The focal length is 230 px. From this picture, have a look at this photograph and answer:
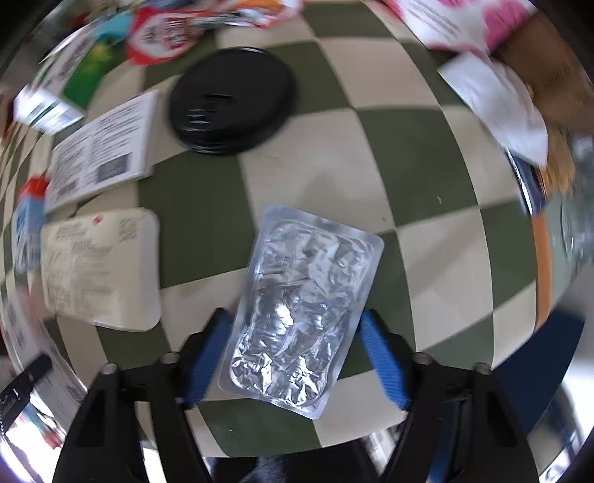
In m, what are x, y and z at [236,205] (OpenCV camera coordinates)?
(-0.031, -0.025, 0.116)

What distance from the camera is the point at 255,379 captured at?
112mm

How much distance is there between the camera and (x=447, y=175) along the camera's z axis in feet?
0.383

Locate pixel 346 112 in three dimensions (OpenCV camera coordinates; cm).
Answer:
(3.1, -8.4, 11.6)

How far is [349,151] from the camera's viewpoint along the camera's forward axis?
0.116 meters

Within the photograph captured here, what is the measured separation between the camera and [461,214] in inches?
4.63

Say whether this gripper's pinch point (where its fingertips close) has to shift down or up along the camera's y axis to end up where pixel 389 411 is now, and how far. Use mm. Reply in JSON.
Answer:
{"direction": "down", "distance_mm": 69}

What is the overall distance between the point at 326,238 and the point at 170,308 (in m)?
0.095

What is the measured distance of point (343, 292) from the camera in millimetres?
115

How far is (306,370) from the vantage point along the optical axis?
11.2 centimetres

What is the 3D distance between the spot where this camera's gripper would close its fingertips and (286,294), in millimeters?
23

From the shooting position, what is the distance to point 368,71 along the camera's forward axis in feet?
0.380

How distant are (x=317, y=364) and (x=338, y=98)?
15.5 centimetres

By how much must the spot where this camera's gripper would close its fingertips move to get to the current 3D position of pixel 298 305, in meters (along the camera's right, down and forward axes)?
(0.000, -0.011, -0.016)

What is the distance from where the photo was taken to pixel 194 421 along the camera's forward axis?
0.116 meters

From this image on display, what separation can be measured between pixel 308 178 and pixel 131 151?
0.119 m

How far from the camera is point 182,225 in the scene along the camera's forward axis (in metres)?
0.115

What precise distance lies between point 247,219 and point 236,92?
0.078 m

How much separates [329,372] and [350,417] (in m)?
0.044

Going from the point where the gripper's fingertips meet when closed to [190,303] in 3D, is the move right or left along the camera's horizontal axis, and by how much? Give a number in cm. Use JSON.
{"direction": "left", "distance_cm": 5.9}

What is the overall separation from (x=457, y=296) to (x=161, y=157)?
0.205 metres

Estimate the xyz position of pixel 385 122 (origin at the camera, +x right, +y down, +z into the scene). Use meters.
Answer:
(0.056, -0.081, 0.116)
